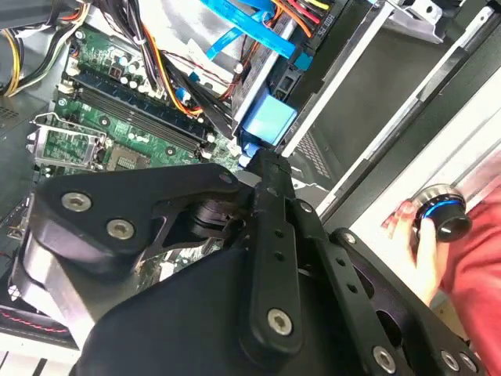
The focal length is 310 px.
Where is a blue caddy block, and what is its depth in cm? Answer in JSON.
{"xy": [266, 121], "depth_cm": 19.1}
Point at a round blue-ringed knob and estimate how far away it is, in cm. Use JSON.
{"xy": [440, 207], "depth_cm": 39.9}
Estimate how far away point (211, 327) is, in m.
0.06
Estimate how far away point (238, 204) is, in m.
0.12
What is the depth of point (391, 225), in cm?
43.8
